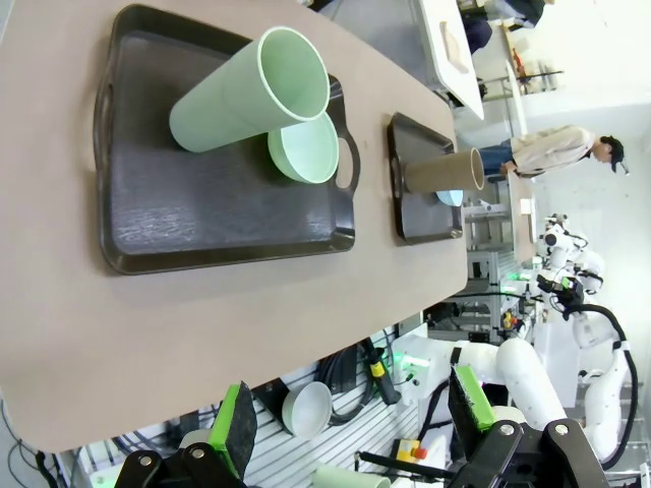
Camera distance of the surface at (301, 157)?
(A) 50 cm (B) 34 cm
A
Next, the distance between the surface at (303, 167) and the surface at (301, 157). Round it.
2 cm
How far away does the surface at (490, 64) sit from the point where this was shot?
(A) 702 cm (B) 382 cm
B
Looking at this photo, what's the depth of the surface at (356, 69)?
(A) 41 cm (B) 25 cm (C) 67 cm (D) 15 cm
C
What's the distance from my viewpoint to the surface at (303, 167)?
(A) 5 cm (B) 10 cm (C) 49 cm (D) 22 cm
C
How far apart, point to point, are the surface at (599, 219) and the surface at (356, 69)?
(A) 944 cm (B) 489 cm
B
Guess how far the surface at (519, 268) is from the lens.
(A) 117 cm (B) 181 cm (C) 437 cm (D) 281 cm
D
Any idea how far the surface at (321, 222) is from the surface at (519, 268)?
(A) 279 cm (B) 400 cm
A
